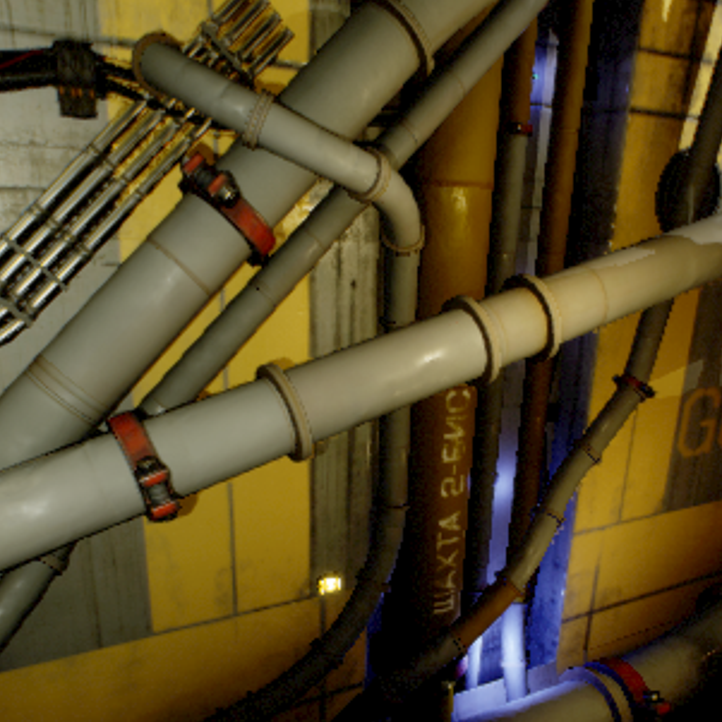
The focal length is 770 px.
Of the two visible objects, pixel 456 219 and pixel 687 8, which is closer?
pixel 456 219

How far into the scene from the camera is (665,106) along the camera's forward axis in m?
7.08

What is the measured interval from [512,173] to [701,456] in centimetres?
416

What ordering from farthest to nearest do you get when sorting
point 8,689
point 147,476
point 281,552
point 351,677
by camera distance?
point 351,677 → point 281,552 → point 8,689 → point 147,476

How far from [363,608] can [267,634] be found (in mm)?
836

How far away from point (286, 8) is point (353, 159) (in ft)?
4.24

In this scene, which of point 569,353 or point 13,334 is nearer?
point 13,334

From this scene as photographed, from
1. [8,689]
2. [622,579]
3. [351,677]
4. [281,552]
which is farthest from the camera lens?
[622,579]

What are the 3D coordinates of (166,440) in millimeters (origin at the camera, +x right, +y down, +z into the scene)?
(-1071, 474, 4381)

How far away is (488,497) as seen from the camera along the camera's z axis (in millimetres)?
7132

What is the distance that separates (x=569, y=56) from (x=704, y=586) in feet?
20.9

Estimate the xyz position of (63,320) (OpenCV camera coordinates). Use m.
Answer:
(-1.86, -0.21, 5.15)

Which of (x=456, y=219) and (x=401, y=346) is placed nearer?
(x=401, y=346)

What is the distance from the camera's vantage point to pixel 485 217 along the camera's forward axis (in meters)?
6.17

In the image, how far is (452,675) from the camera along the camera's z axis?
686 centimetres

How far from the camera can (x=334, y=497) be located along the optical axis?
20.7 feet

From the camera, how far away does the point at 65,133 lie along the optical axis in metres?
4.98

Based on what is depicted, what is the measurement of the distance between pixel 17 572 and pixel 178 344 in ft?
5.92

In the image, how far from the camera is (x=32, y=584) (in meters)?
4.73

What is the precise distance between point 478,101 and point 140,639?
15.5 feet

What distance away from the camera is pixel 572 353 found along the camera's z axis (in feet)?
25.0

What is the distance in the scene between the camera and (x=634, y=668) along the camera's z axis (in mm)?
7244

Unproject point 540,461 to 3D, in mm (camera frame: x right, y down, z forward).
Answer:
(1789, 1019, 7369)
